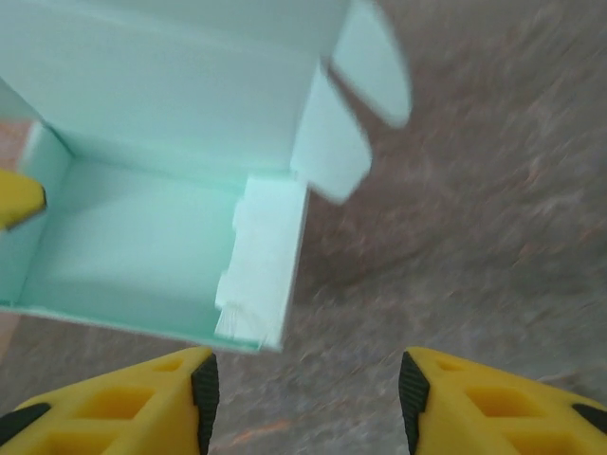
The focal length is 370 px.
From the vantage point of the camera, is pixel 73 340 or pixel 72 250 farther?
pixel 73 340

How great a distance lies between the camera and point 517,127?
248 millimetres

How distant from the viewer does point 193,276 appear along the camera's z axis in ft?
0.742

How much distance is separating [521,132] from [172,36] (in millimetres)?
223

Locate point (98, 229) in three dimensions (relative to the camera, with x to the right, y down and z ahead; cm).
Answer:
(-12.8, 0.3, 22.5)

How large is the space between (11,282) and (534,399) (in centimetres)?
24.5

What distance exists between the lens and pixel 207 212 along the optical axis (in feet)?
0.791

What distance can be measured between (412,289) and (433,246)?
32 mm

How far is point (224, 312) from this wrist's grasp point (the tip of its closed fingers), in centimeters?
12.4

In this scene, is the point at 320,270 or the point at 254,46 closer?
the point at 254,46

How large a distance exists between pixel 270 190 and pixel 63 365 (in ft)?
1.368

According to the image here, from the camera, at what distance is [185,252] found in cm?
23.0

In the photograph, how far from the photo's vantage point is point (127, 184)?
0.778 feet

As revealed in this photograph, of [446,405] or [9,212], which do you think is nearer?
[446,405]

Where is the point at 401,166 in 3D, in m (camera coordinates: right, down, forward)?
(0.074, -0.045, 0.290)

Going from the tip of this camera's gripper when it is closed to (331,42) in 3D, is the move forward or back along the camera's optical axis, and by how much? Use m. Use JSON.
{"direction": "forward", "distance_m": 0.027}

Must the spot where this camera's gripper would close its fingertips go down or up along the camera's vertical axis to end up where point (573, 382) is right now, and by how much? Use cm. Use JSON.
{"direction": "down", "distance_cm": 4.2}

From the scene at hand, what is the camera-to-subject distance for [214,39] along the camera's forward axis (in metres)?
0.131

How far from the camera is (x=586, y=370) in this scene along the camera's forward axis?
178mm

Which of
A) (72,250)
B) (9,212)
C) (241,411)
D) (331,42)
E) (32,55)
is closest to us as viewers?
(331,42)

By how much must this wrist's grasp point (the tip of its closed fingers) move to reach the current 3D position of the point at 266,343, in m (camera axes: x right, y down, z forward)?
(-0.022, 0.027, 0.101)

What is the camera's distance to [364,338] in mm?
250

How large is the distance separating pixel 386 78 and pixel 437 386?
84mm

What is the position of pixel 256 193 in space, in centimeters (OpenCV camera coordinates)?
(-3.2, -1.9, 23.2)

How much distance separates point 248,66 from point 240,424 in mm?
253

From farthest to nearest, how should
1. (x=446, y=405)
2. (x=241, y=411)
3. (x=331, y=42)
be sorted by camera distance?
(x=241, y=411), (x=331, y=42), (x=446, y=405)

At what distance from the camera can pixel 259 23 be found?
0.121 metres
